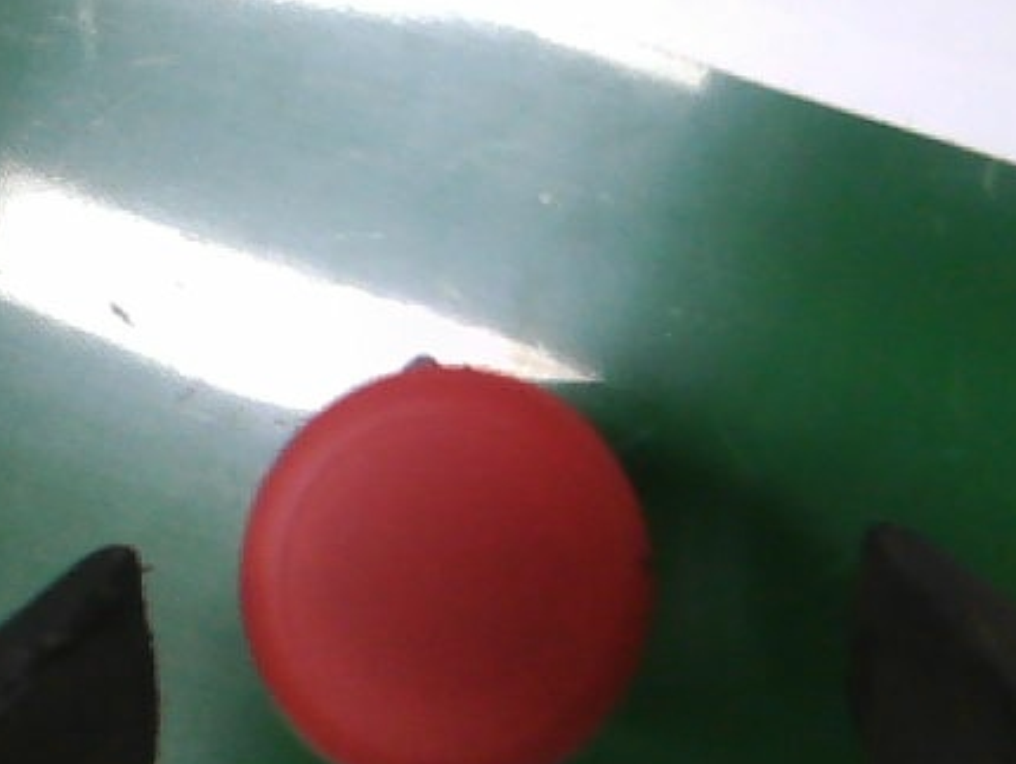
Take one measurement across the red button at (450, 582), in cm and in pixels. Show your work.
Physical size ≈ 4.3 cm
Opposite edges: (263, 676), (631, 492)
Size in pixels = √((631 − 263)² + (676 − 492)²) = 411 px
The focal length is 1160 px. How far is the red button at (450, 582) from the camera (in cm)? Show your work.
Distance = focal length × physical size ÷ size in pixels = 1160 × 4.3 ÷ 411 = 12.1 cm
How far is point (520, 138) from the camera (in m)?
0.185
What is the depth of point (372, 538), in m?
0.119
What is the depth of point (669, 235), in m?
0.183
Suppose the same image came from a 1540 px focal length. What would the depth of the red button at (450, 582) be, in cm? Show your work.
Distance = focal length × physical size ÷ size in pixels = 1540 × 4.3 ÷ 411 = 16.1 cm
